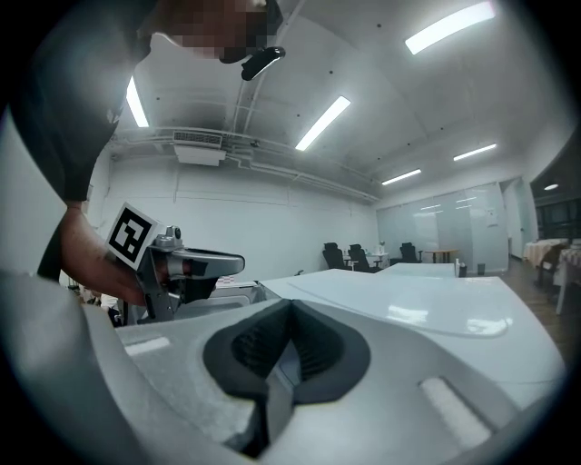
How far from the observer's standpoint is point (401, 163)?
3.773m

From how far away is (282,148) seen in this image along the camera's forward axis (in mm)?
3161

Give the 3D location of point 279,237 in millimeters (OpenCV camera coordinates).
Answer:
(-321, 146, 3488)

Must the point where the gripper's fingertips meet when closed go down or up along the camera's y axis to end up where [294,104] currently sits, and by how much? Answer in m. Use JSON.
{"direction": "up", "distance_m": 2.588}

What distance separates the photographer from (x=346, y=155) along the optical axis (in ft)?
13.083

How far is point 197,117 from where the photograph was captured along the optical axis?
6.506 ft

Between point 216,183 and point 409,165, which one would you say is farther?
point 409,165

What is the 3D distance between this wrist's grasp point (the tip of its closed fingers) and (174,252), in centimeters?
17.6

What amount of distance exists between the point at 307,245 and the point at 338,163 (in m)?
2.336

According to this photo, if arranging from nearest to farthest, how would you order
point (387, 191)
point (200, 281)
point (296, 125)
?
point (200, 281) → point (296, 125) → point (387, 191)

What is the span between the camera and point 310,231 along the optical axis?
3.938m

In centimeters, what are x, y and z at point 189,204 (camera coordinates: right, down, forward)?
(-227.7, -60.1, 261.3)

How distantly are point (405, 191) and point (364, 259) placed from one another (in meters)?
3.398

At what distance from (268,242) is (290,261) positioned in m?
0.758

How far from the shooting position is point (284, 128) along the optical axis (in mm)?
2806

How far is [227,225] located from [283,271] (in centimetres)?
177.5

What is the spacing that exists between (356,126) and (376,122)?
0.510 m

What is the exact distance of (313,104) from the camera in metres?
2.162

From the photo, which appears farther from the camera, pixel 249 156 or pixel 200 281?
pixel 249 156

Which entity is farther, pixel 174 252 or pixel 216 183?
pixel 216 183

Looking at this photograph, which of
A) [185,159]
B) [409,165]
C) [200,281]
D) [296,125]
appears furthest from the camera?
[409,165]

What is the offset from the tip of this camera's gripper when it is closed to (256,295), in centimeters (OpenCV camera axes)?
(-7.7, 9.9, 19.8)

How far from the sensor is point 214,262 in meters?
0.184

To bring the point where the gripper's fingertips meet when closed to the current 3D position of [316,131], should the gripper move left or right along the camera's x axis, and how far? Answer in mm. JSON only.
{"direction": "right", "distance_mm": 408}

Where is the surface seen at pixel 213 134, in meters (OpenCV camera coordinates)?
(-1.437, -1.790, 2.022)

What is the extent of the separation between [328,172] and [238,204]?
121.11 inches

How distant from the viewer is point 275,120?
8.330 ft
